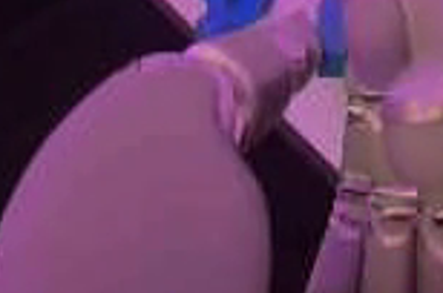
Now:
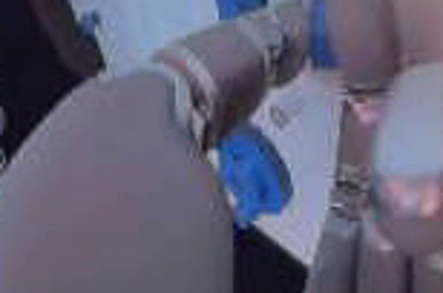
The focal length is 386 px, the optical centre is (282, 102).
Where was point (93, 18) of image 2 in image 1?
out of view
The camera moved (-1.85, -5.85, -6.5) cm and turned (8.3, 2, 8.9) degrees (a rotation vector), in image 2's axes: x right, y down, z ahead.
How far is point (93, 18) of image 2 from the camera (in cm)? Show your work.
In image 1: out of view, so can't triangulate
Estimated depth: about 28.3 cm
